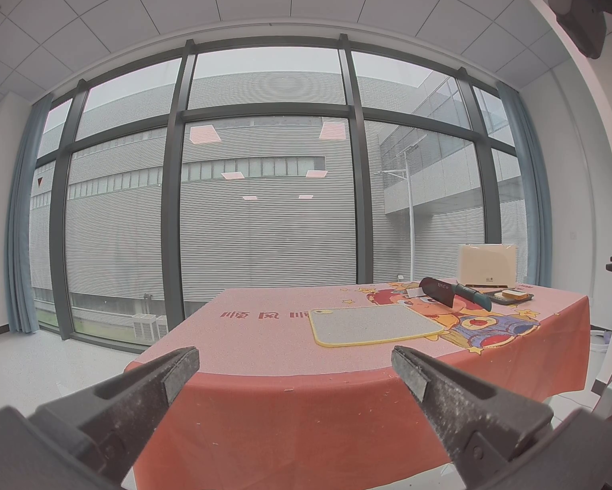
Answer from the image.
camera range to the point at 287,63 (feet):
5.1
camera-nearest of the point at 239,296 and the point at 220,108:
point at 239,296
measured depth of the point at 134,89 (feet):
4.4
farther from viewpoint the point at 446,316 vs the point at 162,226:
point at 162,226
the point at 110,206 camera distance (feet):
4.6
